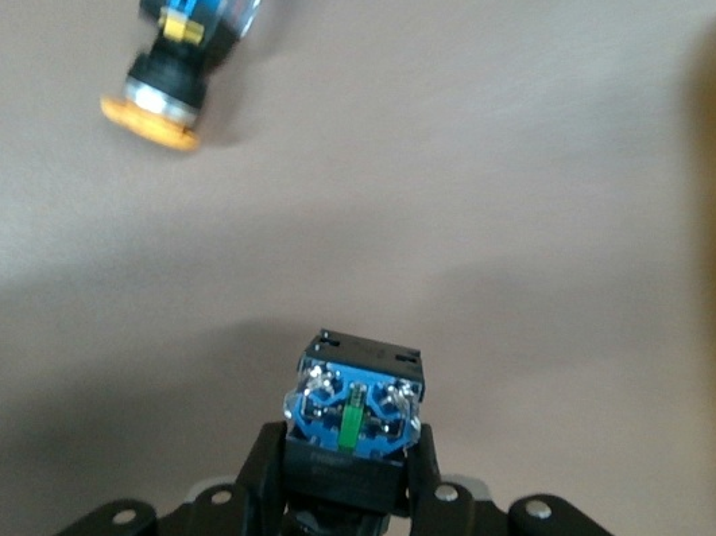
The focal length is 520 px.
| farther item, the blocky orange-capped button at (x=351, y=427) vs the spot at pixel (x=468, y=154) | spot at pixel (x=468, y=154) |
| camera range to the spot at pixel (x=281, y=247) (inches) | 9.2 |
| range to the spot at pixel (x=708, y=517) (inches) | 9.8 |
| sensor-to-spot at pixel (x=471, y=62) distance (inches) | 8.5 |
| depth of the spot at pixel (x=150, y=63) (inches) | 7.5 |
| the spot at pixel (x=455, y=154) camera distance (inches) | 8.8 |
